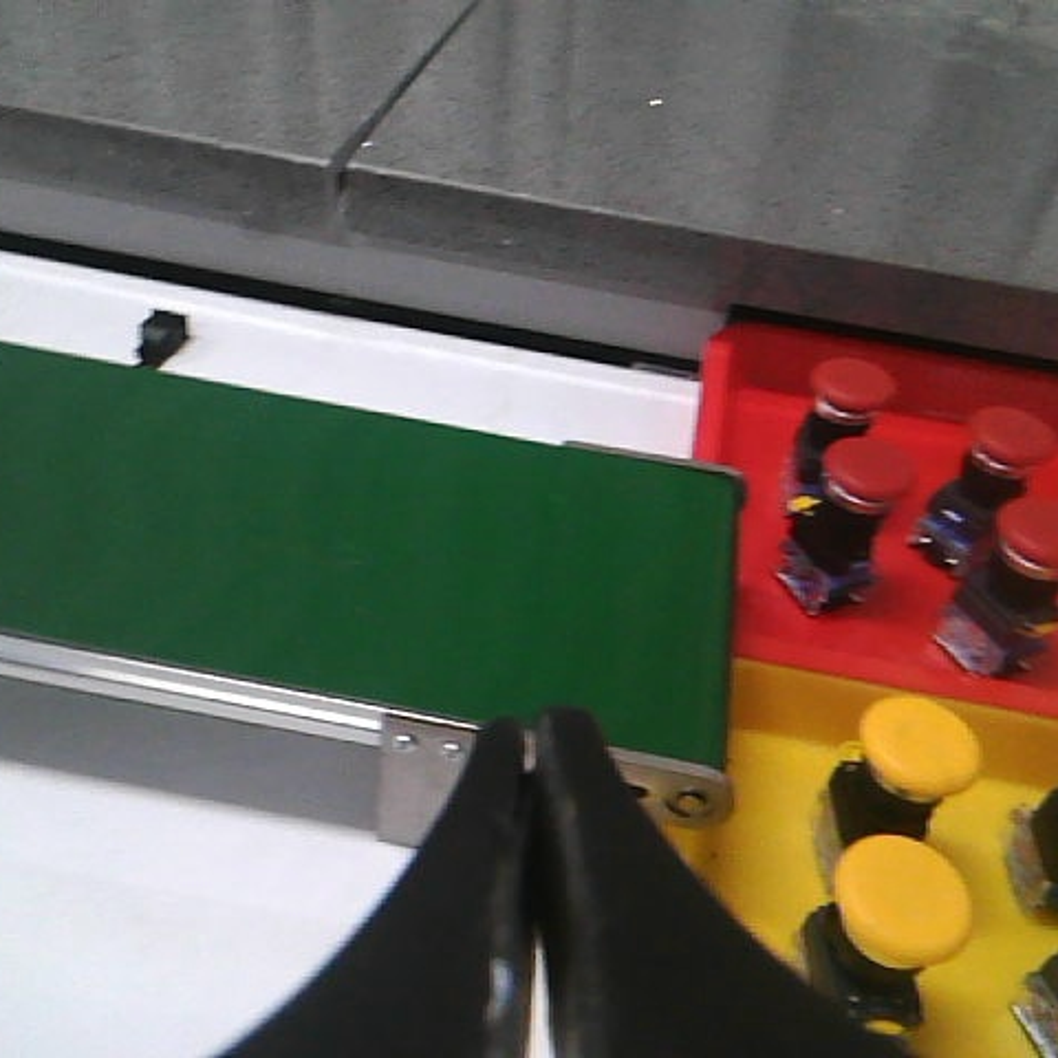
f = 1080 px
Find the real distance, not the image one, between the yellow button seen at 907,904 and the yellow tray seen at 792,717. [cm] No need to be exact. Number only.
13
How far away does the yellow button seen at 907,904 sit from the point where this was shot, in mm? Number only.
301
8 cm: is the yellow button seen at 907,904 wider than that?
no
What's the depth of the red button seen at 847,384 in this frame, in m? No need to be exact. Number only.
0.49
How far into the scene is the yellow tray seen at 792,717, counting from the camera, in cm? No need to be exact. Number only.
43
